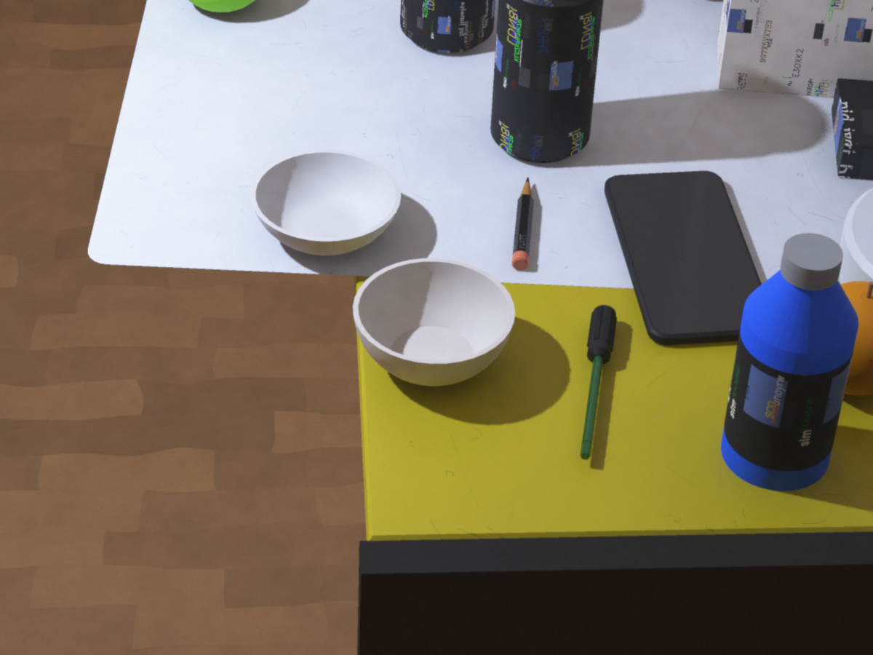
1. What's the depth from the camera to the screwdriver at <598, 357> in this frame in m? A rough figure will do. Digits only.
1.2
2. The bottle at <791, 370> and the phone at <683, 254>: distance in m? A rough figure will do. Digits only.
0.2
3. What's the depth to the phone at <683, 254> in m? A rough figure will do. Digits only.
1.3
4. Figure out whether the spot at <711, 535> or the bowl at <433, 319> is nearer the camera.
spot at <711, 535>
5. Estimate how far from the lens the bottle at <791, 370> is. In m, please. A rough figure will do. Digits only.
1.1
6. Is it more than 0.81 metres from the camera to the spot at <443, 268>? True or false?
True.
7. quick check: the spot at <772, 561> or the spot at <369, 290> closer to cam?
spot at <772, 561>
